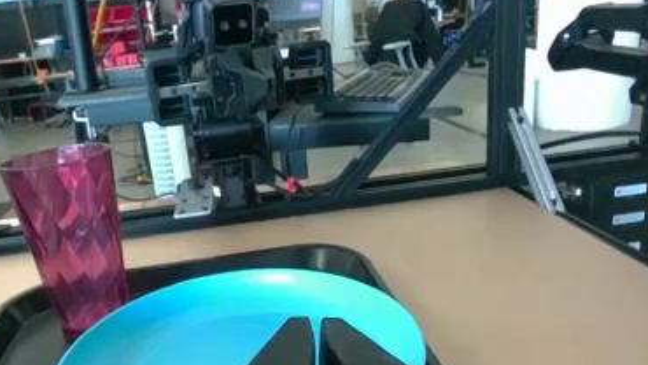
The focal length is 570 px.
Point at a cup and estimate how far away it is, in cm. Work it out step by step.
Position in the image: (72, 237)
Endpoints: (33, 254), (120, 221)
Span in pixels = √((120 - 33)² + (254 - 221)²) = 93 px
True span ≈ 7.7 cm
Distance from the camera = focal length × true span / span in pixels = 570 × 7.7 / 93 = 47.2 cm
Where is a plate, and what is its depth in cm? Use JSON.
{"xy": [225, 353], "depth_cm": 42.6}
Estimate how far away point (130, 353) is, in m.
0.44
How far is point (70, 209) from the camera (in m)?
0.47
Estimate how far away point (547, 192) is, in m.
0.72
